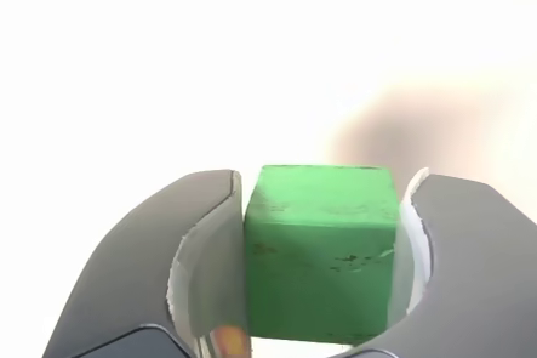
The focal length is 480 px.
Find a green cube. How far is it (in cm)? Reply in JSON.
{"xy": [319, 253], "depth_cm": 11.4}
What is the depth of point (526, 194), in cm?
26.5
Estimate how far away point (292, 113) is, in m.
0.26
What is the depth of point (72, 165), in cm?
29.5
